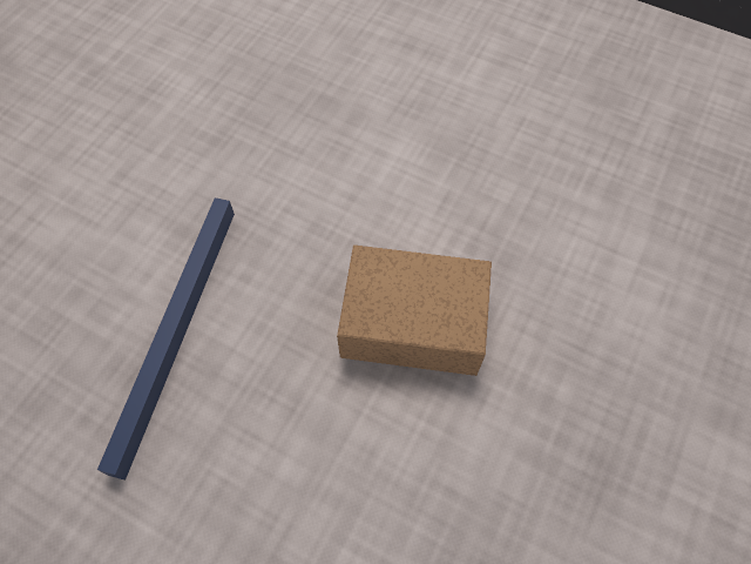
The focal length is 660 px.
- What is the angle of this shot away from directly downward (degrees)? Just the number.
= 27
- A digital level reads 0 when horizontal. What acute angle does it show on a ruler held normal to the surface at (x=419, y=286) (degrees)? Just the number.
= 90
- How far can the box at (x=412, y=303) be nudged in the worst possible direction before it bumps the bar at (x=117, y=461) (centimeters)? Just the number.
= 7.8
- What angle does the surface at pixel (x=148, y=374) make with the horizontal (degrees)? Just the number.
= 1
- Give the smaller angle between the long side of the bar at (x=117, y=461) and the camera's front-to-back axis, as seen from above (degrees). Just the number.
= 14
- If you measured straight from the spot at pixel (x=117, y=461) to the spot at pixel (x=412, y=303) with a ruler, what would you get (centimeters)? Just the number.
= 15.7
